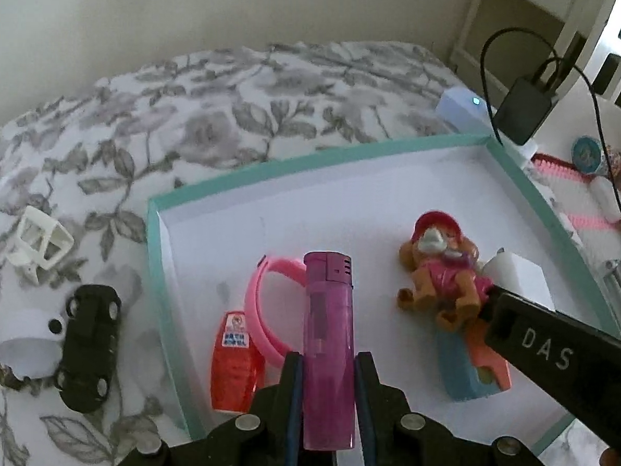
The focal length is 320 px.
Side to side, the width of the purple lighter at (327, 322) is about 2 cm.
